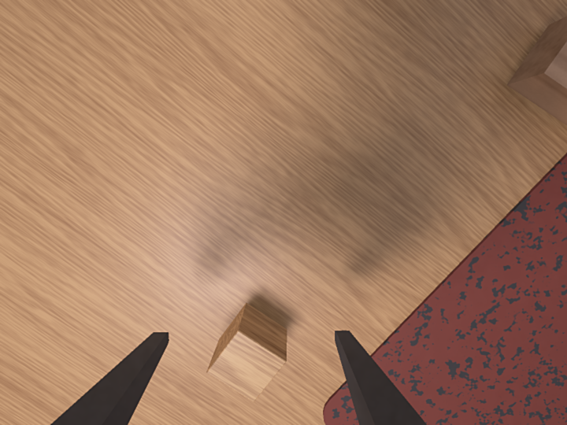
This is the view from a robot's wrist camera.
Q1. How much distance separates the camera from the cube at <250, 352>? Answer in centimeters. Number only.
A1. 16.2

Q2. Is the camera more than 10 cm away from the surface at <375, 10>? Return a boolean.
A2. true

Q3. Camera distance of the surface at <96, 5>? Answer in centimeters. Number only.
A3. 16.0

Q4. Is the surface at <361, 194> more distant from the camera than 10 cm? Return a boolean.
A4. true

